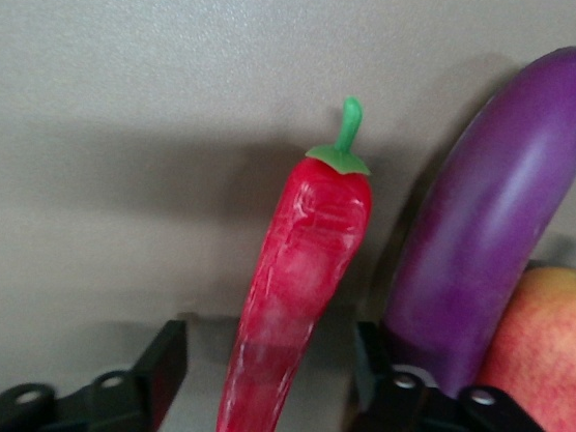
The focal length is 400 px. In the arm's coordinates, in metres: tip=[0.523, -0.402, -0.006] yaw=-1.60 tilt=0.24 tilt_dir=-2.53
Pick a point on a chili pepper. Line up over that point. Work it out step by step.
Chili pepper: pixel (315, 235)
Going straight down, the gripper lands at: (271, 339)
Offset right in the image ≈ 0.014 m
Offset up in the image ≈ 0.053 m
Image right, in the arm's axes = (cos(yaw), sin(yaw)) = (cos(-1.60), sin(-1.60)) = (-0.029, -1.000)
Image up, in the arm's axes = (-sin(yaw), cos(yaw)) = (1.000, -0.029)
Move = offset right × image right + offset up × image up = 0.014 × (-0.029, -1.000) + 0.053 × (1.000, -0.029) = (0.053, -0.016) m
Target = tip + move = (0.523, -0.402) + (0.053, -0.016) = (0.576, -0.418) m
Length of the move = √(0.053² + (-0.016)²) = 0.055 m
Lined up before moving (within 0.02 m)? 0.055 ≥ 0.02, so no
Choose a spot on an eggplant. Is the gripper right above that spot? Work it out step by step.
Eggplant: pixel (504, 180)
Going straight down, the gripper lands at: (271, 339)
Offset right in the image ≈ 0.071 m
Offset up in the image ≈ 0.072 m
Image right, in the arm's axes = (cos(yaw), sin(yaw)) = (cos(-1.60), sin(-1.60)) = (-0.029, -1.000)
Image up, in the arm's axes = (-sin(yaw), cos(yaw)) = (1.000, -0.029)
Move = offset right × image right + offset up × image up = 0.071 × (-0.029, -1.000) + 0.072 × (1.000, -0.029) = (0.070, -0.073) m
Target = tip + move = (0.523, -0.402) + (0.070, -0.073) = (0.593, -0.475) m
Length of the move = √(0.070² + (-0.073)²) = 0.101 m
Lined up (within 0.02 m)? 0.101 ≥ 0.02, so no
